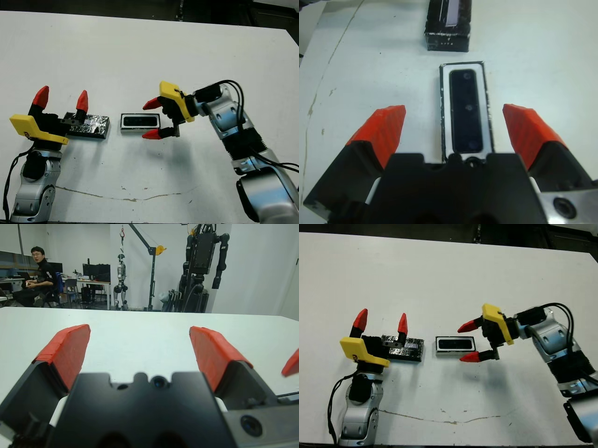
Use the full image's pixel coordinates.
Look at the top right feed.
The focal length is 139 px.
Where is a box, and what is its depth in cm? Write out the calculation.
Pixel: (444, 114)
Edge pixels: (460, 62), (468, 156)
Size in the image = √((468 − 460)² + (156 − 62)²) = 94 px
Actual size ≈ 9.7 cm
Depth = focal length × actual size ÷ size in the image = 139 × 9.7 ÷ 94 = 14.3 cm
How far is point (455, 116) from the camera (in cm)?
13.5
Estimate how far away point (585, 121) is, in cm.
15.1
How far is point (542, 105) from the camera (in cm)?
15.7
